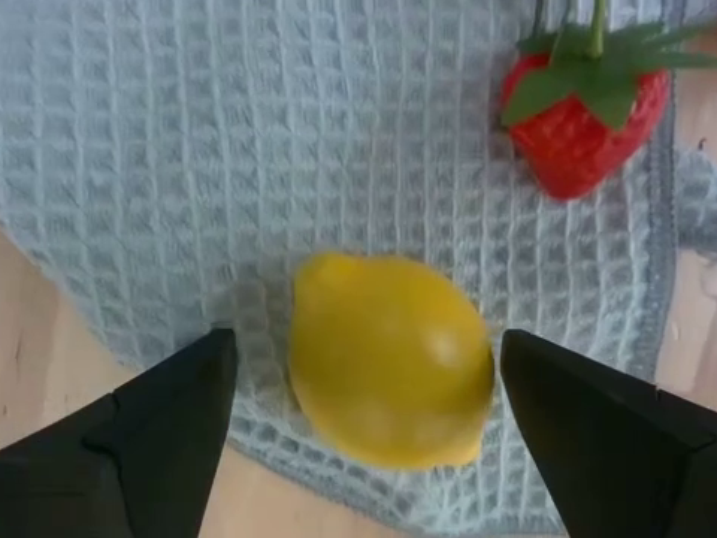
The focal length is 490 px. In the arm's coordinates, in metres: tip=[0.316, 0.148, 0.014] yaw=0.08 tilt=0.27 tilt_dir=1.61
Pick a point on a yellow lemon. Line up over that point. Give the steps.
Yellow lemon: pixel (387, 359)
Going straight down, the gripper lands at: (384, 350)
Gap right in the picture ≈ -0.001 m
Gap up in the picture ≈ 0.002 m
Picture right, in the arm's axes = (cos(yaw), sin(yaw)) = (cos(0.08), sin(0.08)) = (0.997, 0.080)
Picture up, in the arm's axes = (-sin(yaw), cos(yaw)) = (-0.080, 0.997)
Move = gap right × picture right + gap up × picture up = -0.001 × (0.997, 0.080) + 0.002 × (-0.080, 0.997) = (-0.001, 0.002) m
Goal = tip + move = (0.316, 0.148) + (-0.001, 0.002) = (0.315, 0.150) m
Length of the move = √((-0.001)² + 0.002²) = 0.002 m
Already lined up (within 0.02 m)? 0.002 < 0.02, so yes
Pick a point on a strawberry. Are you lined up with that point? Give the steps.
Strawberry: pixel (590, 91)
Going straight down, the gripper lands at: (384, 350)
Gap right in the picture ≈ 0.035 m
Gap up in the picture ≈ 0.052 m
Picture right, in the arm's axes = (cos(yaw), sin(yaw)) = (cos(0.08), sin(0.08)) = (0.997, 0.080)
Picture up, in the arm's axes = (-sin(yaw), cos(yaw)) = (-0.080, 0.997)
Move = gap right × picture right + gap up × picture up = 0.035 × (0.997, 0.080) + 0.052 × (-0.080, 0.997) = (0.031, 0.055) m
Goal = tip + move = (0.316, 0.148) + (0.031, 0.055) = (0.347, 0.203) m
Length of the move = √(0.031² + 0.055²) = 0.063 m
Lined up (within 0.02 m)? 0.063 ≥ 0.02, so no
